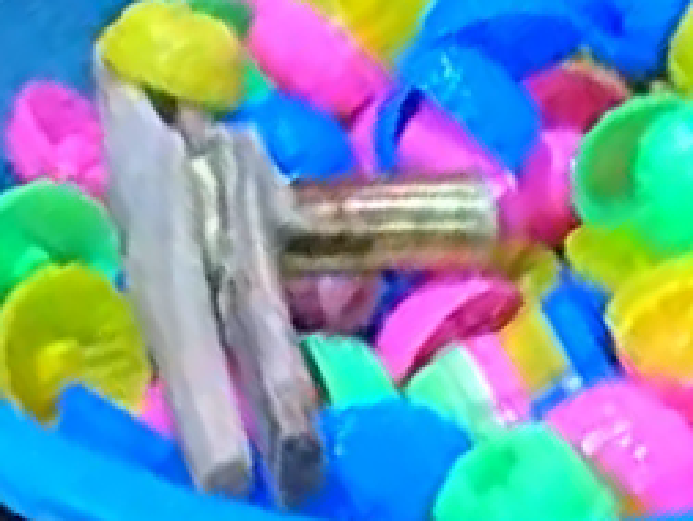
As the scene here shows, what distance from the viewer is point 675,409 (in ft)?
1.68

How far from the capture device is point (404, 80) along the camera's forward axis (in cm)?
64.2

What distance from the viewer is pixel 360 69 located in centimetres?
66.0

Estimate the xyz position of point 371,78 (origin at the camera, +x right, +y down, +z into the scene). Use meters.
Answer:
(0.009, -0.070, 0.659)

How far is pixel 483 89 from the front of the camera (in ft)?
2.04

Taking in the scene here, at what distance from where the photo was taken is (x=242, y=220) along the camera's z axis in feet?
1.81

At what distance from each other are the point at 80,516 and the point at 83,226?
16.1cm

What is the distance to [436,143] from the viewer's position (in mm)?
633

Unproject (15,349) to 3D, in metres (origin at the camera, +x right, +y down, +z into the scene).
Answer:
(-0.106, 0.028, 0.551)

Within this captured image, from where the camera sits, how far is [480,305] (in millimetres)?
608

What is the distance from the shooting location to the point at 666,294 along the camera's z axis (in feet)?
1.83

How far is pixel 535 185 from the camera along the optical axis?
0.64m

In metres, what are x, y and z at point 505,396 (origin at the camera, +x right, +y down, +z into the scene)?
(0.051, 0.044, 0.567)

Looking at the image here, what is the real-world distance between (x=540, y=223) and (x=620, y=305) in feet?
0.33

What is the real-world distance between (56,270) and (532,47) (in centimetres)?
19.2
